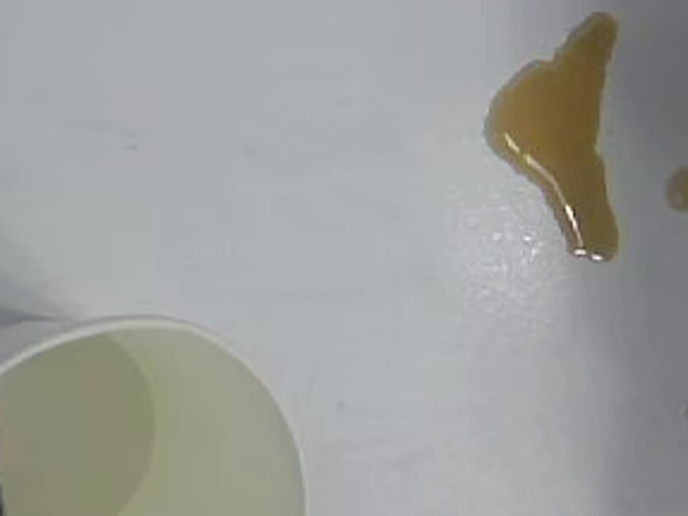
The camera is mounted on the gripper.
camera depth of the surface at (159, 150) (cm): 31.2
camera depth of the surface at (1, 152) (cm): 29.7
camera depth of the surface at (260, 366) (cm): 32.7
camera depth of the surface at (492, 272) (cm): 34.8
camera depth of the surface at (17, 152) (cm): 29.8
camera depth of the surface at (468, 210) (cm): 34.4
